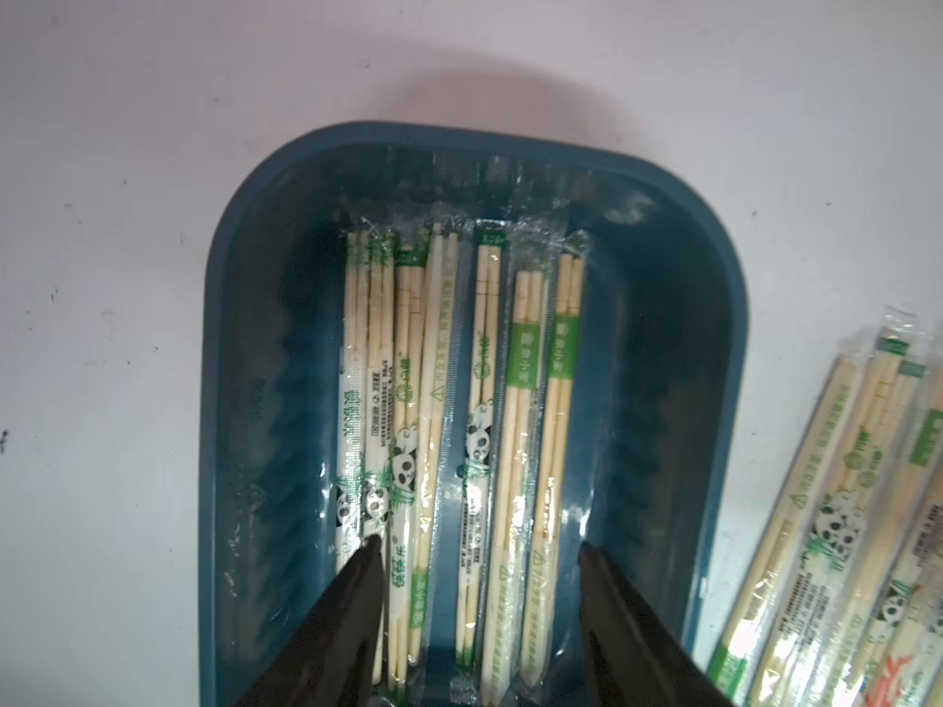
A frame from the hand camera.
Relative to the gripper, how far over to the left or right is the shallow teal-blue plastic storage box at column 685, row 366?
Right: 76 mm
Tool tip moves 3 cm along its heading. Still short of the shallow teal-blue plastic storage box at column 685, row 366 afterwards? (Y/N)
Y
